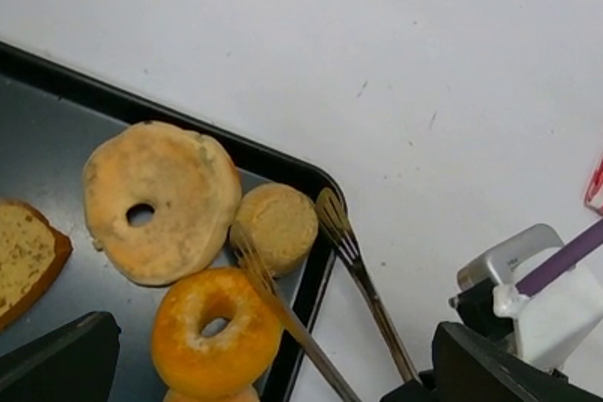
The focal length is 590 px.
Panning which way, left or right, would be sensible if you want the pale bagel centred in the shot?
left
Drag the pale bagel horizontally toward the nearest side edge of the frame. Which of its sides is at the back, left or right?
right
